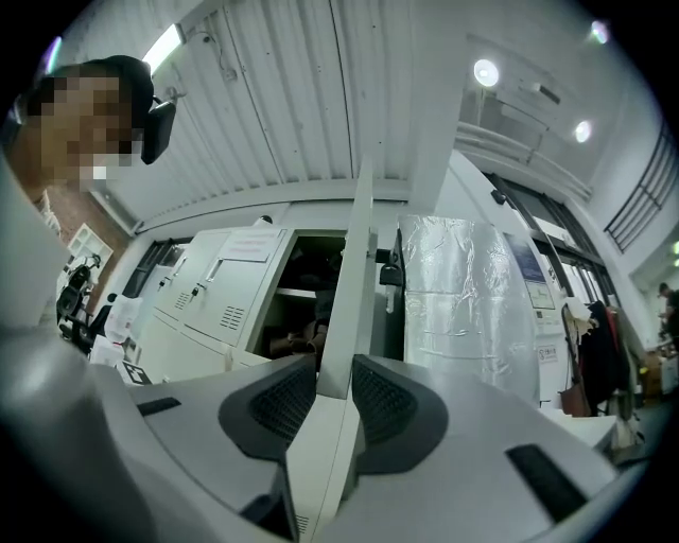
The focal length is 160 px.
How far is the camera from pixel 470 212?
3.761 feet

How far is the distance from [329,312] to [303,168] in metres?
1.492

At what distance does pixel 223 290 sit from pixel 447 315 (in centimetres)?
65.3

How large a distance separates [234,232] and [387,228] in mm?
996

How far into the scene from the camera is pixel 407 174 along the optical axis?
3.953ft

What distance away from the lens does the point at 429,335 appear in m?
0.339

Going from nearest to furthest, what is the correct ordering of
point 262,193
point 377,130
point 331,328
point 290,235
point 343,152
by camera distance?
point 331,328 → point 290,235 → point 377,130 → point 343,152 → point 262,193

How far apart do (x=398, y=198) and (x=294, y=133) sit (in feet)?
3.440

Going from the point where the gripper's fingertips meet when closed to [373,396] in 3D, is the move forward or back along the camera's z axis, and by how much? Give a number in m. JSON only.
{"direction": "back", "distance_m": 0.029}

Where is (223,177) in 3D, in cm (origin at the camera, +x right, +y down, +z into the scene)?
(-130.7, -115.4, 147.4)

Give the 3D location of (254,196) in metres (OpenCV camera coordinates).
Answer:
(-0.883, -0.866, 1.532)

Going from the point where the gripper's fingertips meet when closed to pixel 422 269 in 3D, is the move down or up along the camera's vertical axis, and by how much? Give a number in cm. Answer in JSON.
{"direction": "up", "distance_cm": 7.2}

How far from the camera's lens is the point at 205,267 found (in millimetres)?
527

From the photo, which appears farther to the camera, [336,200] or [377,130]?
[336,200]

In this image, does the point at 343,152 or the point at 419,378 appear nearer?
the point at 419,378

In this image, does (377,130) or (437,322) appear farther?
(377,130)

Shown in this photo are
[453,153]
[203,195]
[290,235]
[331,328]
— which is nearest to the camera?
[331,328]

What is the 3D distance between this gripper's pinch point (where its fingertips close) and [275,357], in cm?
36.1

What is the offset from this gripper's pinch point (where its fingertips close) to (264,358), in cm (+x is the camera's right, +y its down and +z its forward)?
(-15.7, 14.0, 22.6)

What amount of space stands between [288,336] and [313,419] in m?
0.221

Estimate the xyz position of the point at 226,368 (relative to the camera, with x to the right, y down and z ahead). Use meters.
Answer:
(-0.272, 0.231, 0.323)

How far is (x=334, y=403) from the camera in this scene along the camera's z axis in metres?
0.268

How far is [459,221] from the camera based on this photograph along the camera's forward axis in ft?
1.693

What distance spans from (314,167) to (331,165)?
0.530ft

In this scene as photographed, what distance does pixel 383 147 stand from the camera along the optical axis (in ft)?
3.486

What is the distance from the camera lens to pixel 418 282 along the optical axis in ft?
1.363

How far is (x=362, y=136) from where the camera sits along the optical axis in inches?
40.13
